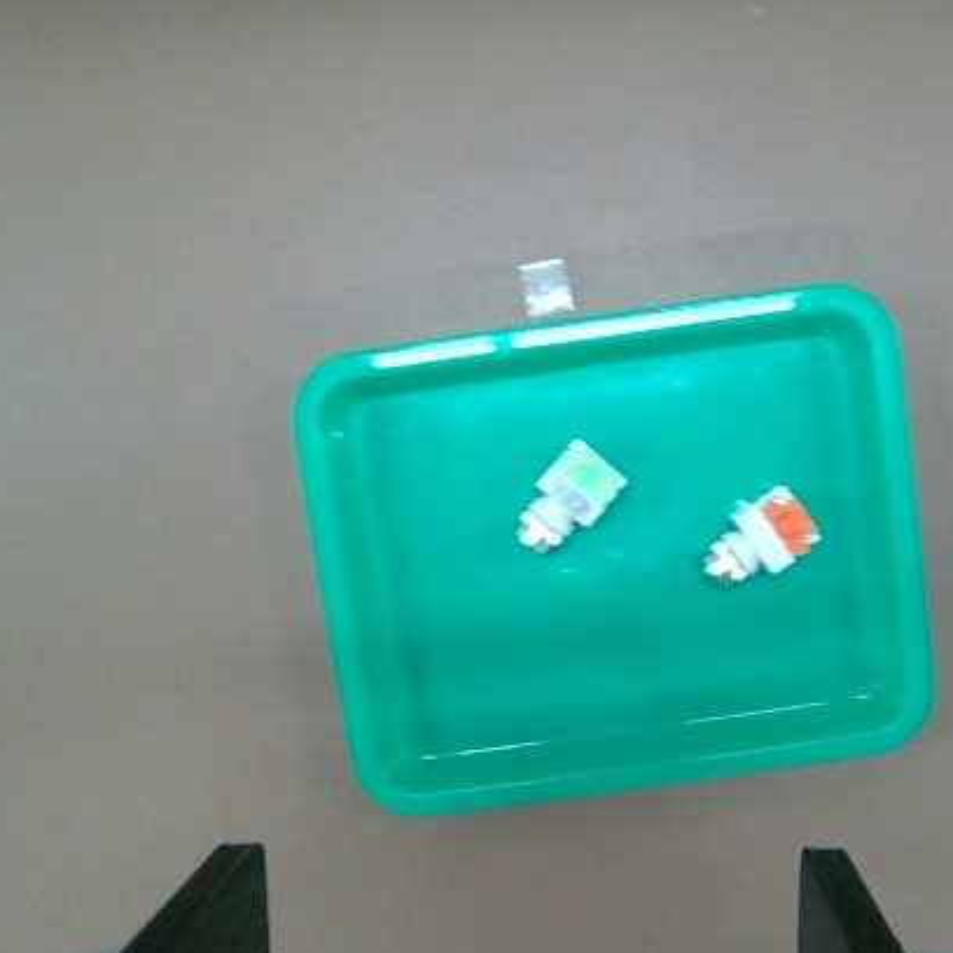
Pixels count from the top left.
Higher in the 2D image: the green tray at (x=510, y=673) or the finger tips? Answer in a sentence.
In the 2D image, the green tray at (x=510, y=673) appears higher than the finger tips.
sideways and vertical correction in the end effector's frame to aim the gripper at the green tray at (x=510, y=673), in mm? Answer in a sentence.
You'd move 39 mm to the left and 57 mm down.
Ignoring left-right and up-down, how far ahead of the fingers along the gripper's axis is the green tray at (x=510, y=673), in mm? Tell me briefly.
Close to 367 mm.
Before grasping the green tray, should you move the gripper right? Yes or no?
no
